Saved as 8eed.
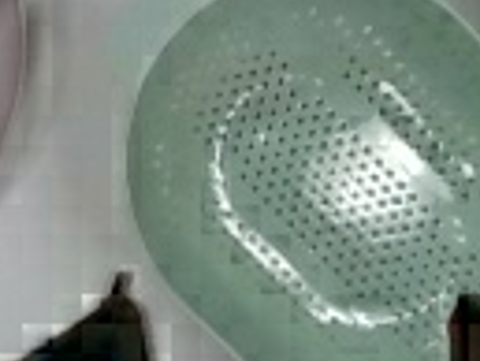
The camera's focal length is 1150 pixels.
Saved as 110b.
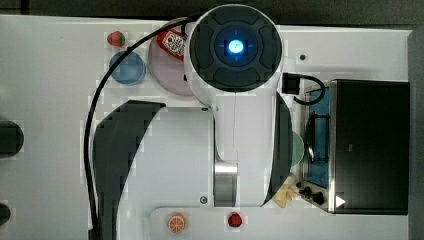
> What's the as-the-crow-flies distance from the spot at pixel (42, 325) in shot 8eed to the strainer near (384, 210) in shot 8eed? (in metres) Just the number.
0.178
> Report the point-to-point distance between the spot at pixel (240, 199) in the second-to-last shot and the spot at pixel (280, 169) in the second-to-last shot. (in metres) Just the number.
0.024
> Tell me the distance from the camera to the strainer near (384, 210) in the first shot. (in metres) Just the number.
0.569
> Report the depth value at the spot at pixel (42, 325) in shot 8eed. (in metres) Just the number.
0.573
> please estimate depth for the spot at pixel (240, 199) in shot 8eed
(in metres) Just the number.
0.559
